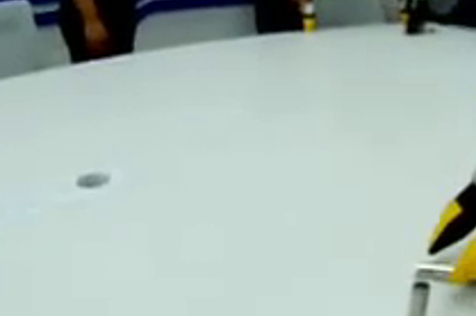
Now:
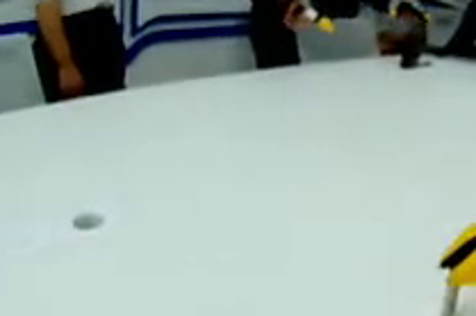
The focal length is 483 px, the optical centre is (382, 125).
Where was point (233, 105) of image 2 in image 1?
[239, 67]
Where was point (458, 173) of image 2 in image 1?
[473, 134]
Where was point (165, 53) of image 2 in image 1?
[166, 21]
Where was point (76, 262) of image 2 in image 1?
[79, 223]
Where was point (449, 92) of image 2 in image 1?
[454, 58]
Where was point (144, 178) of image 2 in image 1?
[151, 137]
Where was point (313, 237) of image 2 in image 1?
[330, 193]
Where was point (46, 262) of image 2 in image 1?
[51, 222]
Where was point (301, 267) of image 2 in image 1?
[320, 222]
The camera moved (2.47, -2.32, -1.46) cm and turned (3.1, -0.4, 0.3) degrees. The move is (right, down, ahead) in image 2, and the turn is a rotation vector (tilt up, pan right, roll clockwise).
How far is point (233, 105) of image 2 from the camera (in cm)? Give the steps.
In image 1: (239, 67)
Lens distortion: too large to triangulate
Depth by eye ≈ 99.2 cm
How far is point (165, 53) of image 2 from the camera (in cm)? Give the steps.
In image 1: (166, 21)
Lens distortion: too large to triangulate
Depth by eye ≈ 233.5 cm
